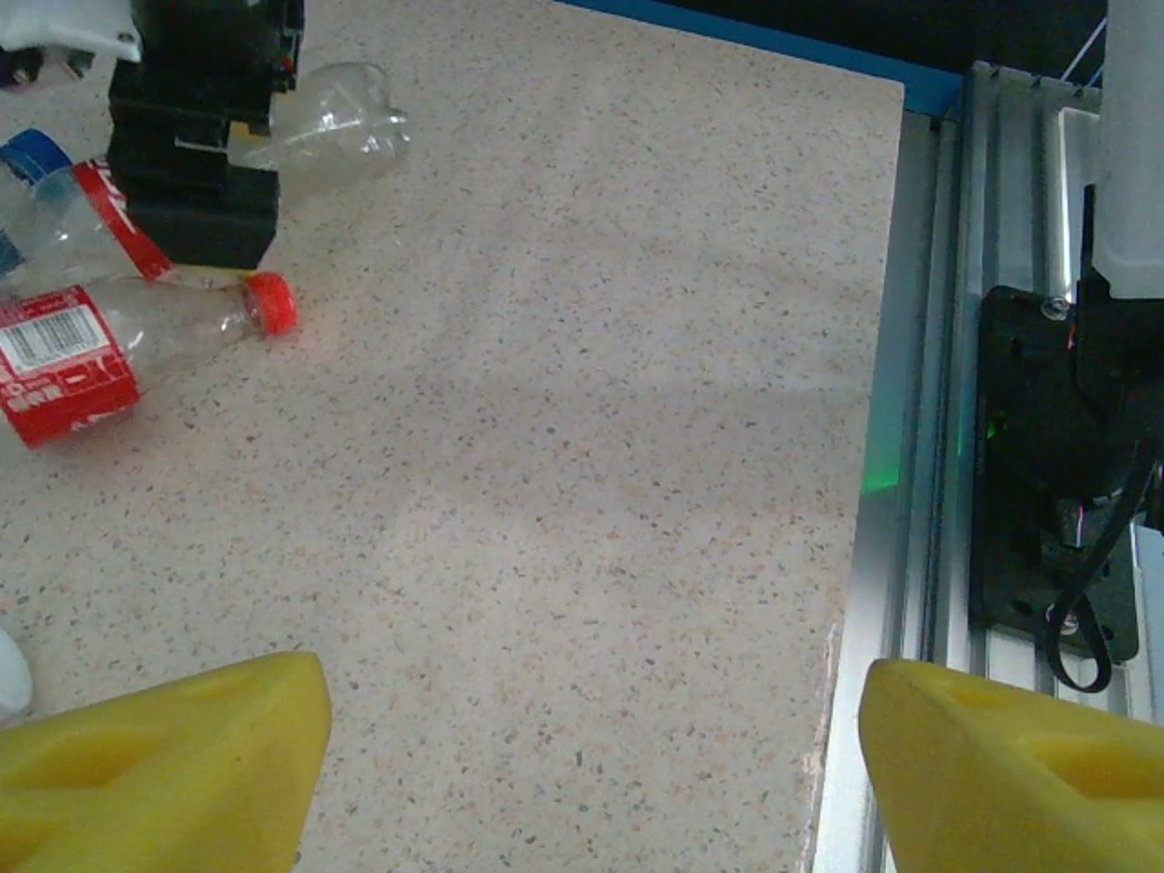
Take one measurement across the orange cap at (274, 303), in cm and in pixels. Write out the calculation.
Actual size ~ 3.1 cm
Opposite edges: (263, 273), (286, 332)
Size in the image = sqrt((286 - 263)**2 + (332 - 273)**2) = 63 px
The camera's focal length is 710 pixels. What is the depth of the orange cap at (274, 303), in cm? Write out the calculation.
Distance from the camera = focal length * actual size / size in the image = 710 * 3.1 / 63 = 34.9 cm
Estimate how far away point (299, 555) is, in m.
0.313
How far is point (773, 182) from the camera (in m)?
0.438
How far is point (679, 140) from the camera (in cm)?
45.1
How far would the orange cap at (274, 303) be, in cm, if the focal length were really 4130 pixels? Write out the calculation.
Distance from the camera = focal length * actual size / size in the image = 4130 * 3.1 / 63 = 203.2 cm
